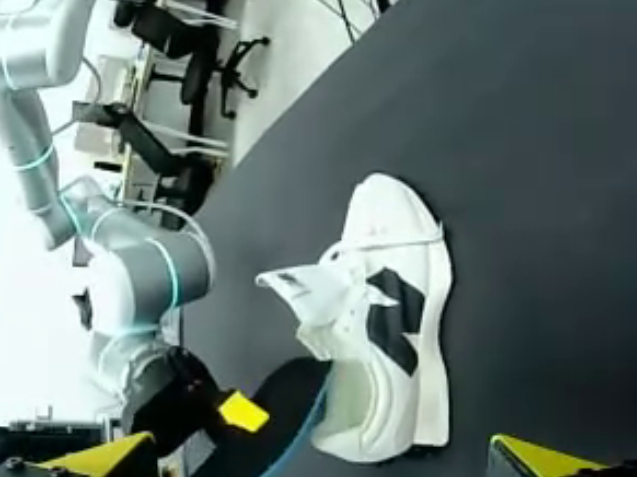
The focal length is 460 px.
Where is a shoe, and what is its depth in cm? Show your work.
Pixel: (368, 307)
Endpoints: (342, 234), (415, 447)
Apparent span = sqrt((415 - 342)^2 + (447 - 234)^2) = 225 px
True span ≈ 21.5 cm
Depth = focal length * true span / apparent span = 460 * 21.5 / 225 = 44.0 cm
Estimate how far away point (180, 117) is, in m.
3.871
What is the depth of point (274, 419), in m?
0.385
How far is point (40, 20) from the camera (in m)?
0.473
